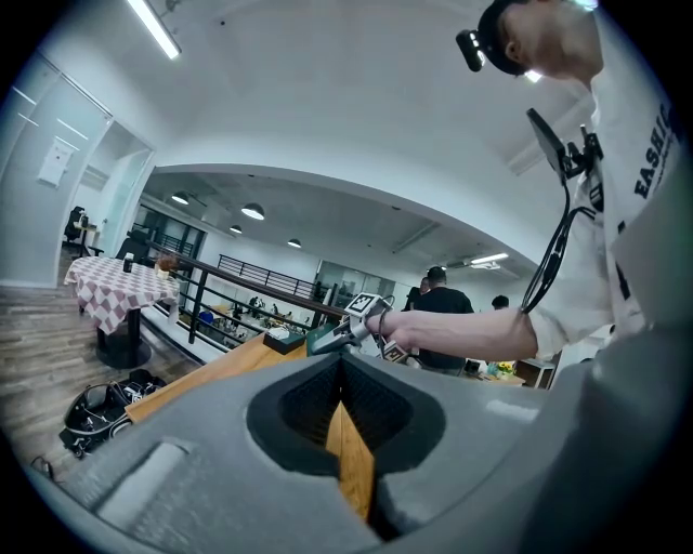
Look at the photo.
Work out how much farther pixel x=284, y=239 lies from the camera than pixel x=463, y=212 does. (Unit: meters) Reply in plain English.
Around 5.28 meters deeper.

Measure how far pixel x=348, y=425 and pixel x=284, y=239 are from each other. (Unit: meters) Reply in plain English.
Estimated: 7.03 meters.

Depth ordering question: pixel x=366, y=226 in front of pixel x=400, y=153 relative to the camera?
no

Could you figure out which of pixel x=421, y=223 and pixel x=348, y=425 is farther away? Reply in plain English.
That's pixel x=421, y=223.

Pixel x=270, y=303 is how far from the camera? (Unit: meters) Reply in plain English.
7.59 meters.

